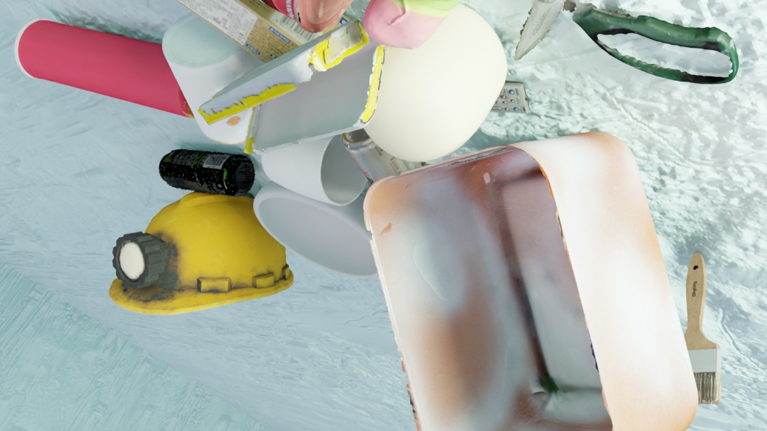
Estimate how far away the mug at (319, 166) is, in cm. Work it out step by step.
Opposite edges: (263, 170), (361, 170)
Physical span across the line of sight ≈ 10.3 cm
Span in the image = 361 - 263 = 98 px
Focal length ≈ 670 px
Depth = focal length * physical span / span in the image = 670 * 10.3 / 98 = 70.4 cm
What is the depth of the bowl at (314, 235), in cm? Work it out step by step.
Opposite edges: (258, 220), (370, 235)
Physical span across the line of sight ≈ 13.5 cm
Span in the image = sqrt((370 - 258)^2 + (235 - 220)^2) = 113 px
Depth = focal length * physical span / span in the image = 670 * 13.5 / 113 = 80.0 cm
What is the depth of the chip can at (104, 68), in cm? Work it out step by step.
Opposite edges: (17, 42), (178, 84)
Physical span across the line of sight ≈ 17.7 cm
Span in the image = sqrt((178 - 17)^2 + (84 - 42)^2) = 166 px
Depth = focal length * physical span / span in the image = 670 * 17.7 / 166 = 71.4 cm
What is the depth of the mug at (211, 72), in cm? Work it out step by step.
Opposite edges: (181, 17), (243, 143)
Physical span across the line of sight ≈ 13.1 cm
Span in the image = sqrt((243 - 181)^2 + (143 - 17)^2) = 140 px
Depth = focal length * physical span / span in the image = 670 * 13.1 / 140 = 62.7 cm
